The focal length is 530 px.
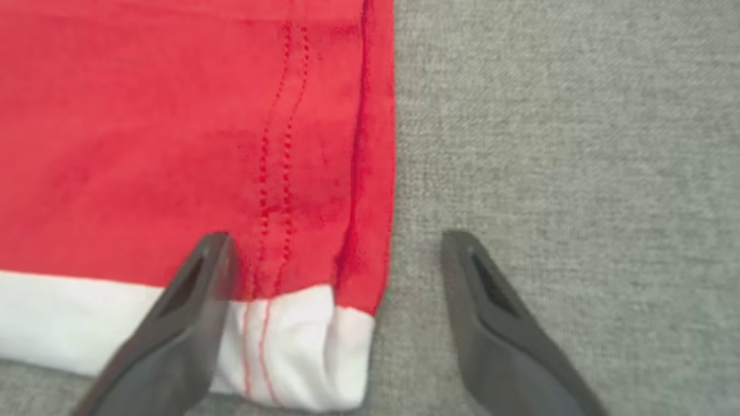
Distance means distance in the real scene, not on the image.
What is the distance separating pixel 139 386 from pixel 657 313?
80mm

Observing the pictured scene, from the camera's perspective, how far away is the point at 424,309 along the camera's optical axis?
9.2cm

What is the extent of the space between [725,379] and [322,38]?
3.77 inches

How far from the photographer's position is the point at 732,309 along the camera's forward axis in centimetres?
8.9

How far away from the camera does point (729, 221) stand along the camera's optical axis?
9.6cm

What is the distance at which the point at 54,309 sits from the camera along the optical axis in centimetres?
9.5

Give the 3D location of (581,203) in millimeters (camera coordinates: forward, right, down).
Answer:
(99, 37, -1)

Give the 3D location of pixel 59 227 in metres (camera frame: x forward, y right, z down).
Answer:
(0.105, -0.065, 0.004)

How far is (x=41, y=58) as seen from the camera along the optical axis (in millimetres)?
123

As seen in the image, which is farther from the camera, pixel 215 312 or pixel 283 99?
pixel 283 99

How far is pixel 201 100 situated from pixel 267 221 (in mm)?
35

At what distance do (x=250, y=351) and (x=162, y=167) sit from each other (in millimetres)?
45

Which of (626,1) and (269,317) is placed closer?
(269,317)

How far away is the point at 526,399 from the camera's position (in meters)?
0.07

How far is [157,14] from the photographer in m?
0.13

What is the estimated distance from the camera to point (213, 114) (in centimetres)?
11.2

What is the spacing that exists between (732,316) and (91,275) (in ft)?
0.37

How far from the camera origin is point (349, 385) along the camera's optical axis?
86 mm

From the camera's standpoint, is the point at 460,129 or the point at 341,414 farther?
the point at 460,129

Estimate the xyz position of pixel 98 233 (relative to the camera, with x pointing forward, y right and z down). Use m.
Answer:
(0.104, -0.056, 0.005)

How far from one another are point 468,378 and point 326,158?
0.152 feet
